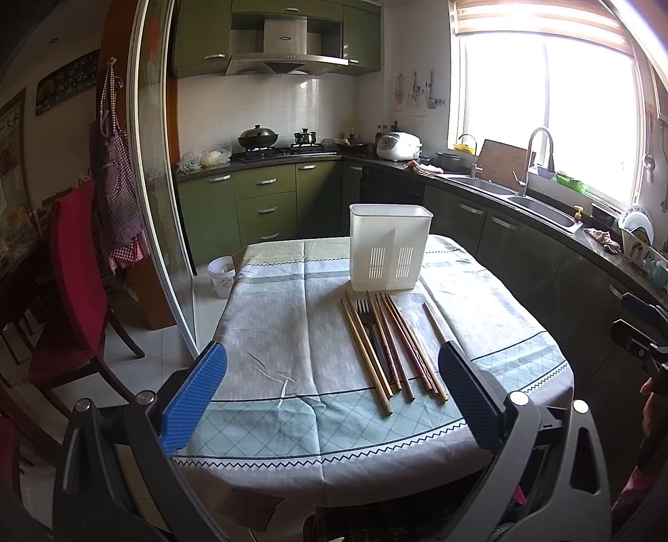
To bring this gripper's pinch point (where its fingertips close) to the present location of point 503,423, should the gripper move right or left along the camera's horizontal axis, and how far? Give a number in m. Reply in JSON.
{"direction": "right", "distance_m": 0.055}

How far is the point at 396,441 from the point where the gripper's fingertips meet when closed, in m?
0.214

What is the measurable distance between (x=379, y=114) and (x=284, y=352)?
2335 mm

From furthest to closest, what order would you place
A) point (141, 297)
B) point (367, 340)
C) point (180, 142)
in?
point (180, 142) > point (141, 297) > point (367, 340)

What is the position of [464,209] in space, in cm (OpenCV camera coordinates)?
(62.8, -30.5, 107.5)

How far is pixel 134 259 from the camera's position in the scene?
102.0cm

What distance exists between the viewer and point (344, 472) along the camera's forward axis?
215 mm

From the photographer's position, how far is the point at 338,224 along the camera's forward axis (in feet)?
7.303

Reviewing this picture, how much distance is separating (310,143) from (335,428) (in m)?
2.162

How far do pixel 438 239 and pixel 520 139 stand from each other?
126.6 cm

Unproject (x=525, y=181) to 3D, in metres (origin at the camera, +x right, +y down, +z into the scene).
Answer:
(1.063, -0.507, 1.048)

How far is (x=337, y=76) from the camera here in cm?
200.3

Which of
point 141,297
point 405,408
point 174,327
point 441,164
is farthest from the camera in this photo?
point 441,164

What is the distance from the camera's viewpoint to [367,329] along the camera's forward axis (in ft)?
1.351

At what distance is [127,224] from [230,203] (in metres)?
0.893

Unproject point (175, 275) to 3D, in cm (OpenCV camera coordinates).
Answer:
(-79.8, 1.0, 114.3)

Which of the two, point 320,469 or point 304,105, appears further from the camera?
point 304,105

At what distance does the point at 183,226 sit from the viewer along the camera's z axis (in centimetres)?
166.6

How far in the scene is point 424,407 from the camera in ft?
0.935

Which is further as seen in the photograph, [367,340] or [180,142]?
[180,142]

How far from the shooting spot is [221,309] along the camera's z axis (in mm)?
1517

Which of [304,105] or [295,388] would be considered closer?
[295,388]

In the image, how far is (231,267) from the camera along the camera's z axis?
1.695m

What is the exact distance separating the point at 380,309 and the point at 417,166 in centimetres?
112.5

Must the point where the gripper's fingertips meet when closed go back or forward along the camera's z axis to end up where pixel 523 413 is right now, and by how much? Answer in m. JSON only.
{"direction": "back", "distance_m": 0.076}

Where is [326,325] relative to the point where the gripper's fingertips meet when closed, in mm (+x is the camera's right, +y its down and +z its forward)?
(-9, 51, 290)

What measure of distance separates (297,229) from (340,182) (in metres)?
0.523
